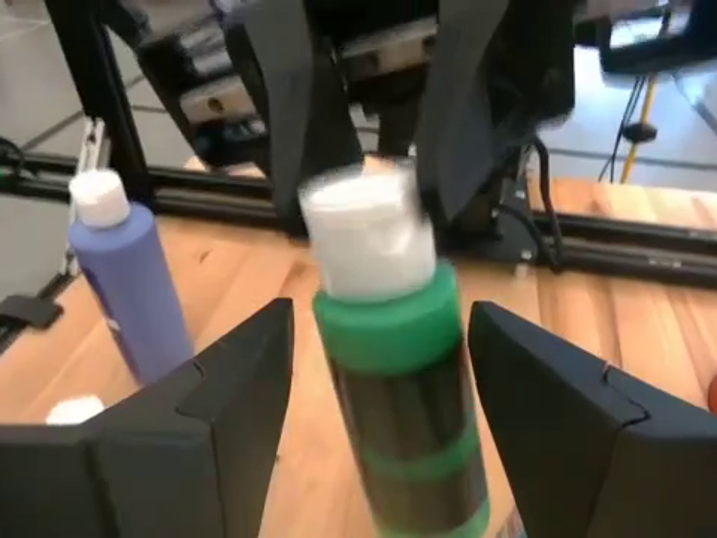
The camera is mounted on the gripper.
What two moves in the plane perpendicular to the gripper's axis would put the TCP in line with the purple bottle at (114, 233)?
left by 144 millimetres and down by 23 millimetres
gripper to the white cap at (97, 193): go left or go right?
left
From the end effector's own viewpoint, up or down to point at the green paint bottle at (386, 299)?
up
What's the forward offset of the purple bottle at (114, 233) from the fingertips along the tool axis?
174 millimetres
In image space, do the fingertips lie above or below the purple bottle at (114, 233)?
below
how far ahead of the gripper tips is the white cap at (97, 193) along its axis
171 millimetres
